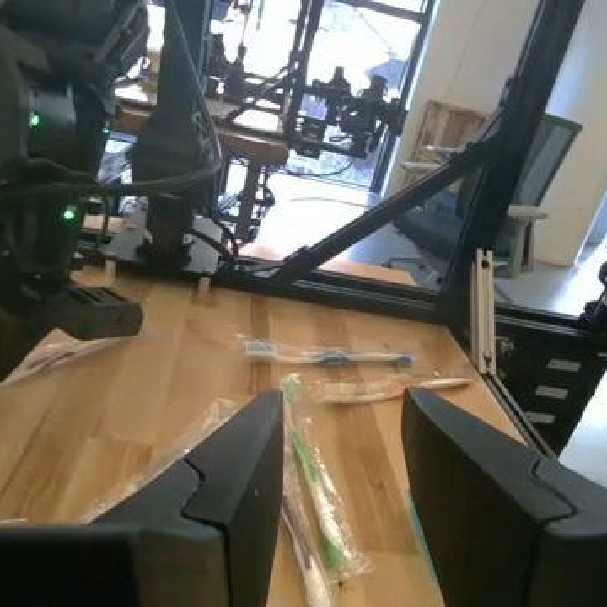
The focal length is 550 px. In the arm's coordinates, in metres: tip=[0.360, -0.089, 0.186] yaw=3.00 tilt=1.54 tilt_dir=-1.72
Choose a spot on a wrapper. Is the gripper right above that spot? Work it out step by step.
Wrapper: pixel (68, 353)
Going straight down, the gripper lands: below the image
Error right in the image ~ -0.168 m
Error up in the image ~ 0.313 m
Image right, in the arm's axes = (cos(yaw), sin(yaw)) = (cos(3.00), sin(3.00)) = (-0.990, 0.141)
Image up, in the arm's axes = (-sin(yaw), cos(yaw)) = (-0.141, -0.990)
Move = error right * image right + error up * image up = -0.168 * (-0.990, 0.141) + 0.313 * (-0.141, -0.990) = (0.122, -0.334) m
New position = tip + move = (0.360, -0.089) + (0.122, -0.334) = (0.482, -0.423) m
Distance to move = sqrt(0.122**2 + (-0.334)**2) = 0.356 m
Lined up (within 0.02 m)? 0.356 >= 0.02, so no
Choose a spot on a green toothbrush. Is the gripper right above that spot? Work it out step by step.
Green toothbrush: pixel (314, 484)
Going straight down, the gripper lands: below the image
Error right in the image ~ 0.042 m
Error up in the image ~ 0.207 m
Image right, in the arm's axes = (cos(yaw), sin(yaw)) = (cos(3.00), sin(3.00)) = (-0.990, 0.141)
Image up, in the arm's axes = (-sin(yaw), cos(yaw)) = (-0.141, -0.990)
Move = error right * image right + error up * image up = 0.042 * (-0.990, 0.141) + 0.207 * (-0.141, -0.990) = (-0.071, -0.199) m
New position = tip + move = (0.360, -0.089) + (-0.071, -0.199) = (0.289, -0.288) m
Distance to move = sqrt((-0.071)**2 + (-0.199)**2) = 0.211 m
Lined up (within 0.02 m)? 0.211 >= 0.02, so no
